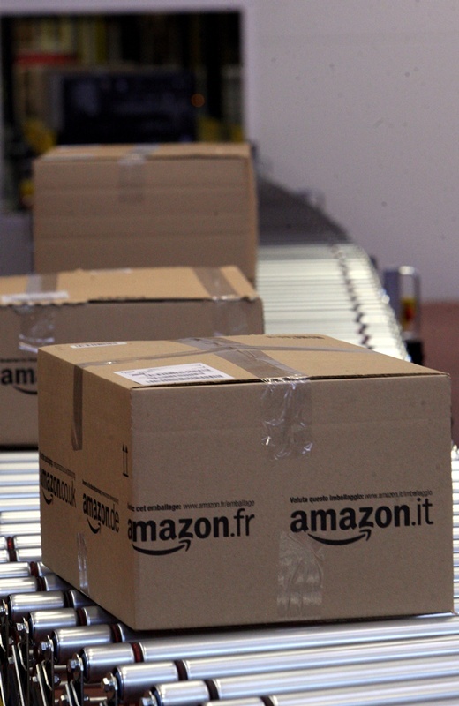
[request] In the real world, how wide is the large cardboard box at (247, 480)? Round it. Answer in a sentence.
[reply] Edge to edge, the large cardboard box at (247, 480) spans 0.4 metres.
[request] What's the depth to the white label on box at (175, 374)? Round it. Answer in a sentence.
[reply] The estimated depth of the white label on box at (175, 374) from the camera is 2.2 metres.
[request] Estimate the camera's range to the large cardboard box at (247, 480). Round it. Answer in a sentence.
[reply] Seen from the camera, the large cardboard box at (247, 480) lies at a depth of 2.1 metres.
